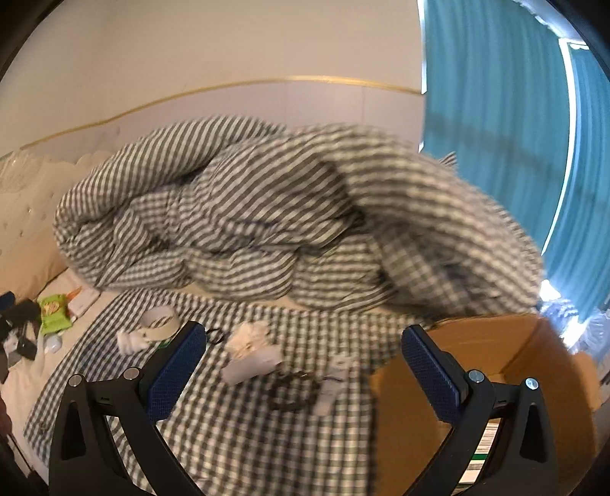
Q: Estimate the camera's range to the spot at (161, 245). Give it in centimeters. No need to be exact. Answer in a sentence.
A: The camera sees the spot at (161, 245) at a depth of 55 cm.
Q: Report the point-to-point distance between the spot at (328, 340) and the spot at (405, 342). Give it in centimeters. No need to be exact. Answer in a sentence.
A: The distance of the spot at (328, 340) from the spot at (405, 342) is about 32 cm.
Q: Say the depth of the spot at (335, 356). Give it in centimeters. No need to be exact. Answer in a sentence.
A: The camera is separated from the spot at (335, 356) by 38 cm.
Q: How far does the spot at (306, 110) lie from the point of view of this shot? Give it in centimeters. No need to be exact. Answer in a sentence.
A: From the look of it, the spot at (306, 110) is 105 cm from the camera.
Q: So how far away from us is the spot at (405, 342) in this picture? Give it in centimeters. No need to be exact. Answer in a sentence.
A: The spot at (405, 342) lies at roughly 10 cm from the camera.
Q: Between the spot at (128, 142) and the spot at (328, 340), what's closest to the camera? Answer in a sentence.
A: Of the spot at (128, 142) and the spot at (328, 340), the shallower in depth is the spot at (328, 340).
